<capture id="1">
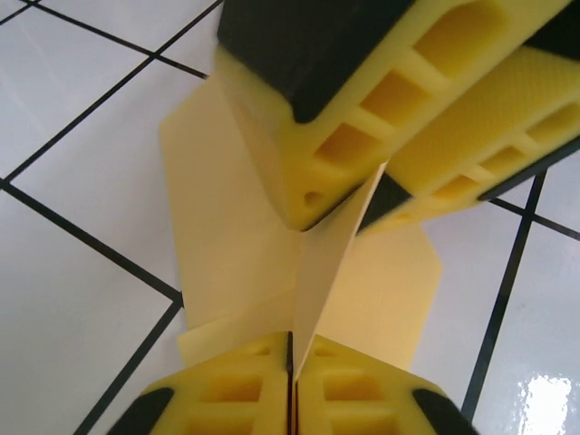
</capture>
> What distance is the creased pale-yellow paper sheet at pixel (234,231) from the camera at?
Roughly 0.143 m
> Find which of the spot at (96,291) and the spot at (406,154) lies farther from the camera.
The spot at (96,291)
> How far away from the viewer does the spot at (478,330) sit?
Roughly 0.123 m
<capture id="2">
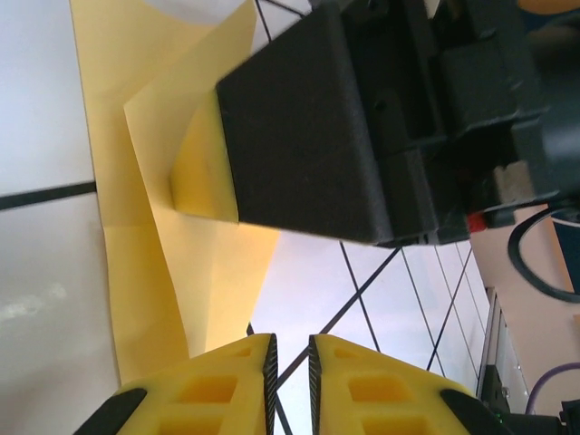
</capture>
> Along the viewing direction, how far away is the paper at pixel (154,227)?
Roughly 0.128 m
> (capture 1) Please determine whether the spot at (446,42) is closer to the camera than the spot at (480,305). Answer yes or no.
Yes
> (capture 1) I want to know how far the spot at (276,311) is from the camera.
Roughly 0.127 m
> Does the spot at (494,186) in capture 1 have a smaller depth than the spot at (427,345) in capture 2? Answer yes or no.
Yes
